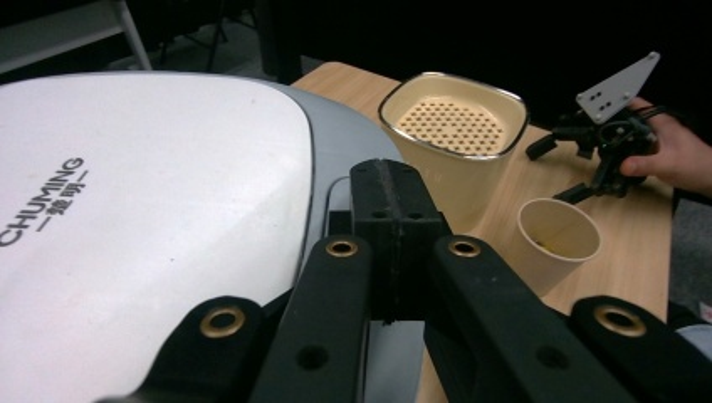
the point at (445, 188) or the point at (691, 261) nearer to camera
point at (445, 188)
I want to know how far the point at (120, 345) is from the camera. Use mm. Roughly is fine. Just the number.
89
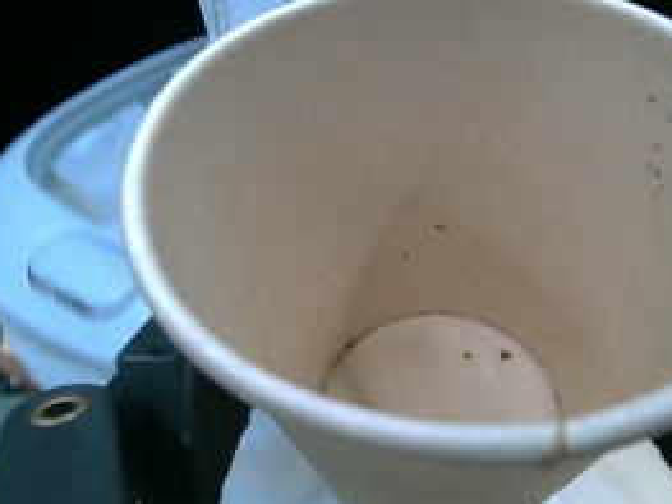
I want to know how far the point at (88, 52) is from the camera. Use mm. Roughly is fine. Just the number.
1333
